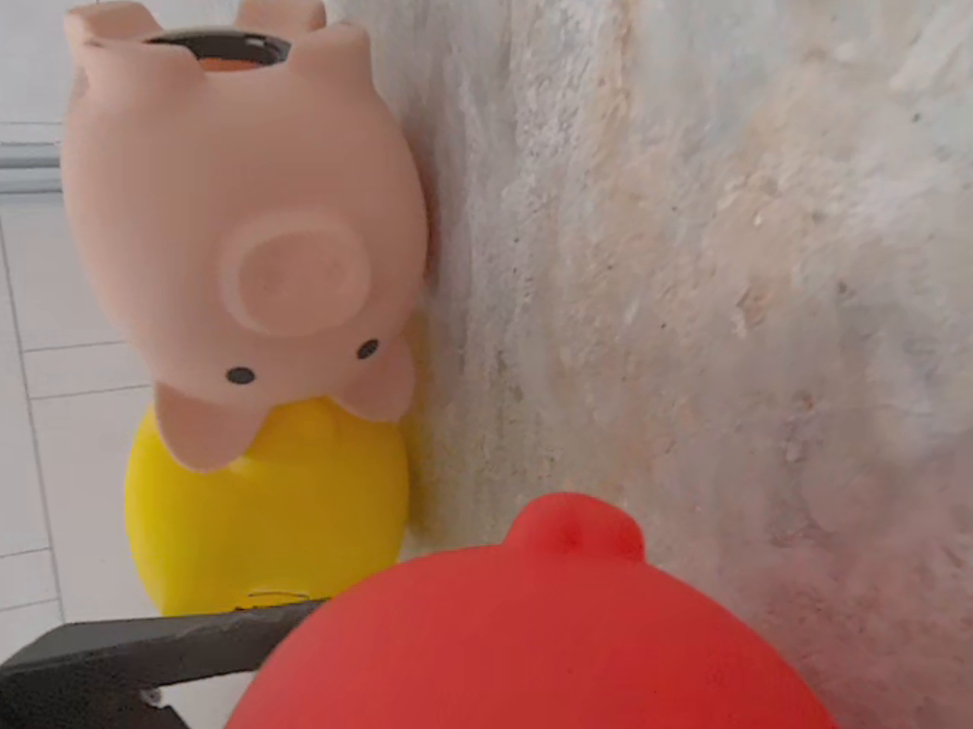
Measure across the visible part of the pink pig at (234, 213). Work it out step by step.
Real size ≈ 9.3 cm
Edges: (80, 256), (413, 164)
Size in the image = √((413 − 80)² + (256 − 164)²) = 345 px
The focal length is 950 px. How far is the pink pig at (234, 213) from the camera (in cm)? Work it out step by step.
Distance from the camera = focal length × real size / size in the image = 950 × 9.3 / 345 = 25.6 cm
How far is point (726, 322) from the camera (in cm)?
16.8
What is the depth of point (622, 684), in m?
0.11
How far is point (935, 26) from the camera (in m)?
0.12
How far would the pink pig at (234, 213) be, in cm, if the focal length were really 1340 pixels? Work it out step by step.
Distance from the camera = focal length × real size / size in the image = 1340 × 9.3 / 345 = 36.1 cm
